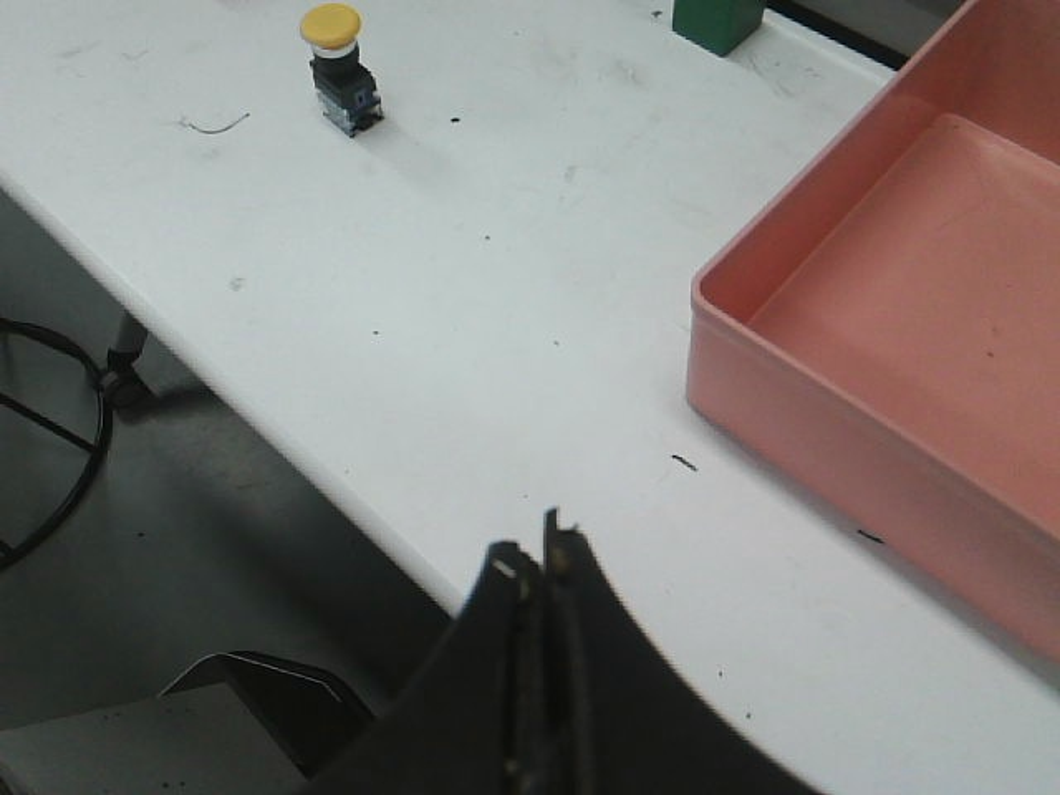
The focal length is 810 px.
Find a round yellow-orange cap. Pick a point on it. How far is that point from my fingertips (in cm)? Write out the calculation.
Where the fingertips would meet: at (546, 602), depth: about 11.7 cm
Round yellow-orange cap: at (328, 25), depth: about 50.0 cm
Ahead = object depth - fingertip depth = 50.0 - 11.7 = 38.3 cm
Right of the fingertips: about -12.2 cm
Down from the fingertips: about -24.6 cm
Straight-line distance = sqrt(ahead^2 + right^2 + down^2) = sqrt(38.3^2 + (-12.2)^2 + (-24.6)^2) = 47.1 cm
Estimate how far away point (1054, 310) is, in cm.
47.1
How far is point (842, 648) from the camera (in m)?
0.385
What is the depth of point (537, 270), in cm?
50.1
